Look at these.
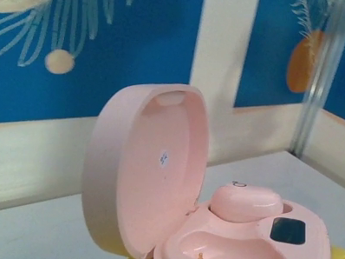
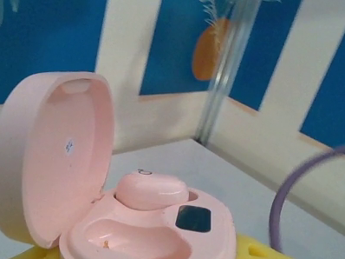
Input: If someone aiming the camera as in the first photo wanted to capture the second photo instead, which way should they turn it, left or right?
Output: Right
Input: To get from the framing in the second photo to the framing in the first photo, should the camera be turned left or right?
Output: Left
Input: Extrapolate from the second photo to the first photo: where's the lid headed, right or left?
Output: Right
